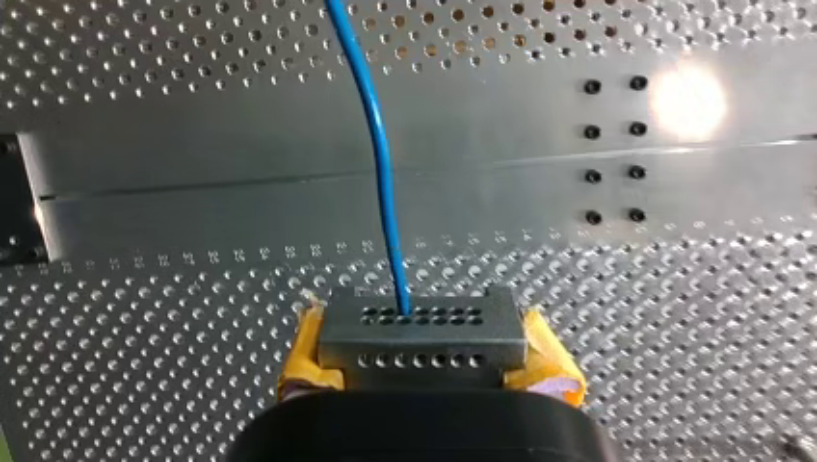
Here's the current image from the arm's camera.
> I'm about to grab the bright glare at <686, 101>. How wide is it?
Approximately 5.5 cm
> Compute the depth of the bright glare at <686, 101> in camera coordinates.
Approximately 39.5 cm
